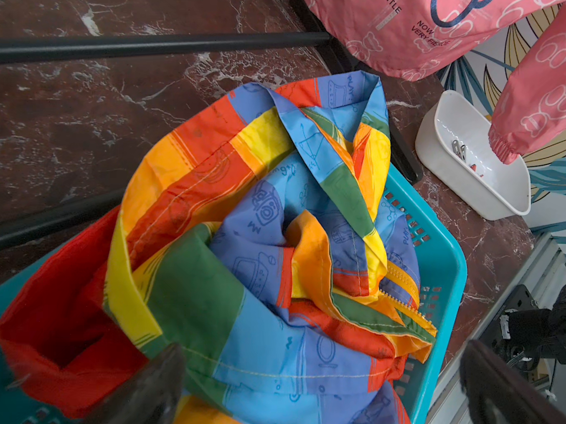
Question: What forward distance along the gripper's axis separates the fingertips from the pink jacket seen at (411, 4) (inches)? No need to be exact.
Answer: Roughly 12 in ahead of the tips.

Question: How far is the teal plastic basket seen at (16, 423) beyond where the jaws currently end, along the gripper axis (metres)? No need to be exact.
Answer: Roughly 0.03 m ahead of the tips.

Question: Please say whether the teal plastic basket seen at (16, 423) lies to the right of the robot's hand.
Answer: no

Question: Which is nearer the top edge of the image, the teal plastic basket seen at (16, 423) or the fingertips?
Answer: The fingertips are closer to the top edge than the teal plastic basket seen at (16, 423).

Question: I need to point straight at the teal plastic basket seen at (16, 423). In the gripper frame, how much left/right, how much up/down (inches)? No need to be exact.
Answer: It's 7 in to the left and 4 in down.

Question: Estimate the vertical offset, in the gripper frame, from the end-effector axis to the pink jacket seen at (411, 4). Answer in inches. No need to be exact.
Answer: The up/down move of the end effector in its own frame that lines it up with the pink jacket seen at (411, 4) is 5 in up.

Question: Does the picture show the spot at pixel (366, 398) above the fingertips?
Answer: No.

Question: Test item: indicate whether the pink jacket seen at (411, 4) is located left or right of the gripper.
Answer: Looks like right.

